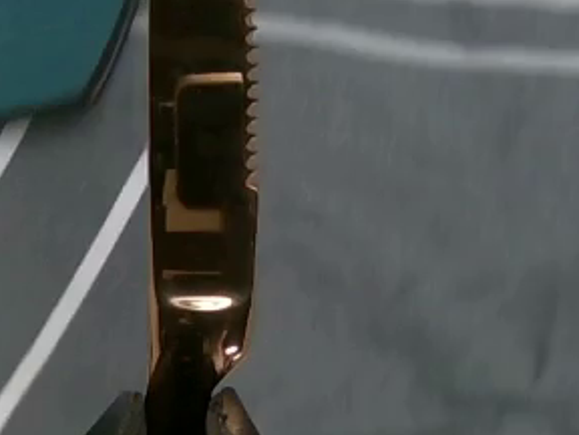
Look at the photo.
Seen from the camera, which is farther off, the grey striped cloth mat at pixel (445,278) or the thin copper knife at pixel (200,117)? The grey striped cloth mat is the farther one.
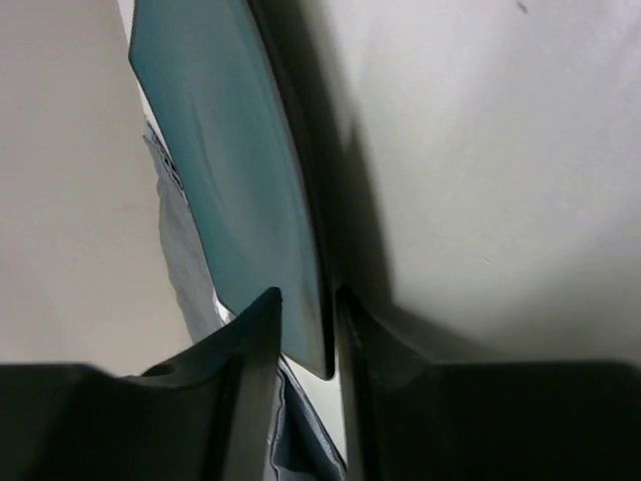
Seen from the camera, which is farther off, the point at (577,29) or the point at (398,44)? The point at (398,44) is the farther one.
